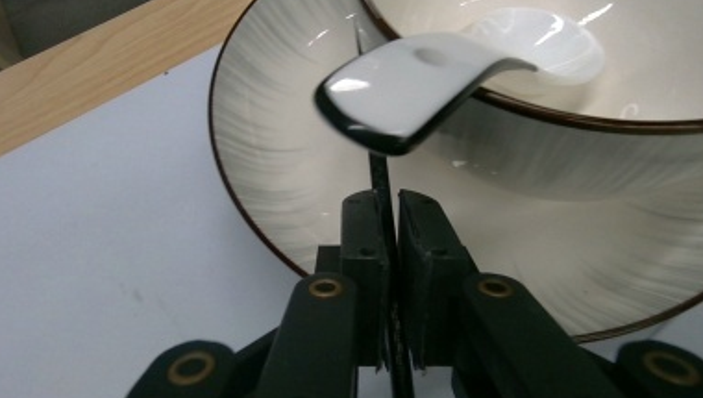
how far away is the white spoon located at 420,84 from the camera in this shot
[cm]
5.9 centimeters
Could you estimate how far the spot at 472,280 is from the camera, in cm?
7.0 centimeters
i need the depth for the spot at 217,306
[cm]
13.3 centimeters
Tell me if the spot at 581,274 is beyond 5 centimeters from the camera.
Yes
